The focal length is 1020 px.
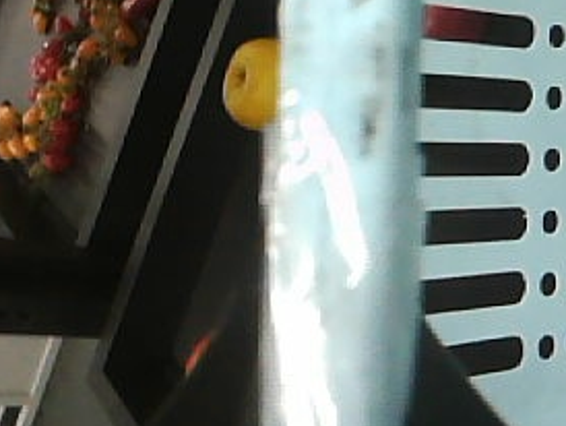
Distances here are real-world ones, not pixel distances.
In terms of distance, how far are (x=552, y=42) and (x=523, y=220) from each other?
51 mm

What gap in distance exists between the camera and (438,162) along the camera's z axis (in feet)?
0.909

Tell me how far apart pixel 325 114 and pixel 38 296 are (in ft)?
3.063

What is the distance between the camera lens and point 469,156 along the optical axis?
0.275m

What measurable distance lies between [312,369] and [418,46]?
0.027 meters

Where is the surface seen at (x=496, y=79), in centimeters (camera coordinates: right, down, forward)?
(5.8, -3.6, 27.4)

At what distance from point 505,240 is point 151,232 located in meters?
0.709

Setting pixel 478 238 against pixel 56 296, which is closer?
pixel 478 238

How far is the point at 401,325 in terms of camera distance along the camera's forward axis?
0.085 m

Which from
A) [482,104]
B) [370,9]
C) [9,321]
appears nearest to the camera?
[370,9]

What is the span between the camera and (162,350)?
40.11 inches

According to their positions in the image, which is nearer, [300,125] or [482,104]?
[300,125]

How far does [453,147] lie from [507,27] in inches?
1.42

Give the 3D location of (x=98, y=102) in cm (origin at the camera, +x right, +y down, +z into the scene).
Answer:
(-22.4, -13.4, 124.1)

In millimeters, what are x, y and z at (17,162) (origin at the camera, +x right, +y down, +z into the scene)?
(-347, -68, 1358)

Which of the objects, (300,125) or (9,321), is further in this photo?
(9,321)

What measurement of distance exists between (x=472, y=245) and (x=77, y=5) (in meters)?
1.086

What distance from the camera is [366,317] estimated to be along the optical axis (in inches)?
3.18

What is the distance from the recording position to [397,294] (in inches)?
3.27

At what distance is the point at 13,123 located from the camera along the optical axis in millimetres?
1362

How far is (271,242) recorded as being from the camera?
8.6cm

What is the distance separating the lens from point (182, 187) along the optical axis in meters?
0.961

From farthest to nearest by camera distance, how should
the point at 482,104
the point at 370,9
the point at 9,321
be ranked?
the point at 9,321, the point at 482,104, the point at 370,9
